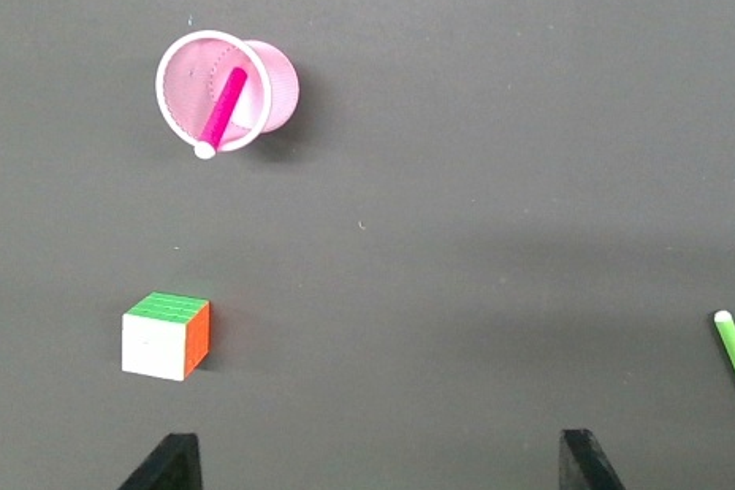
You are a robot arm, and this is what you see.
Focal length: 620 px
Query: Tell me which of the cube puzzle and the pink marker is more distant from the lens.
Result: The cube puzzle.
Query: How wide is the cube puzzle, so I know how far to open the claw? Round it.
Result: 8 centimeters.
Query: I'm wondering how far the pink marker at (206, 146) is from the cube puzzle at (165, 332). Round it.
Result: 20 centimeters.
